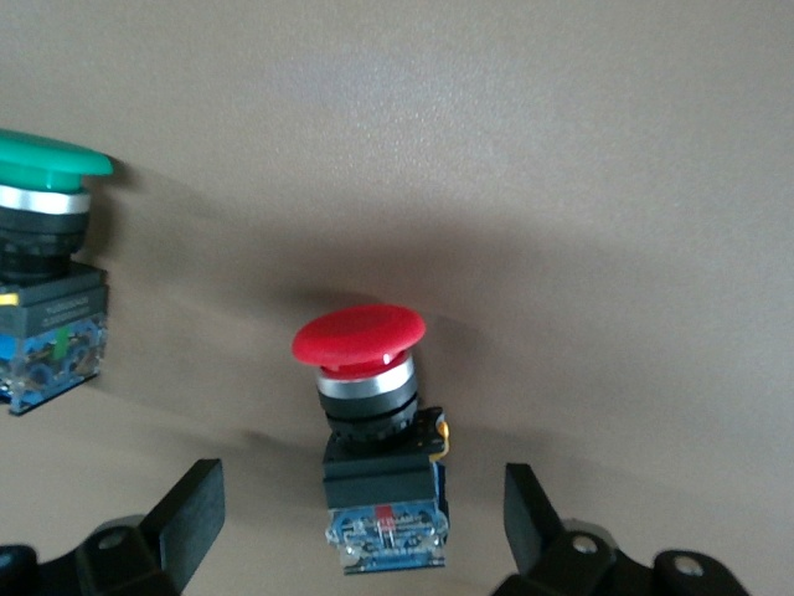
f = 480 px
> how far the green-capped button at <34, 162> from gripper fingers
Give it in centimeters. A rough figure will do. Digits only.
13
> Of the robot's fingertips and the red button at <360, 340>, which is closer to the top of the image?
The red button at <360, 340>.
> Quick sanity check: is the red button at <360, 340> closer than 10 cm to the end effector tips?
Yes.
